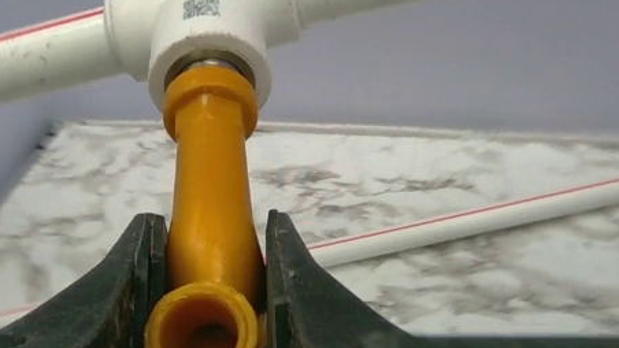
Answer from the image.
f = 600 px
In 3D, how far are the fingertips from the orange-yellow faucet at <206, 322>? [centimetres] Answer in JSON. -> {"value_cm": 4.0}
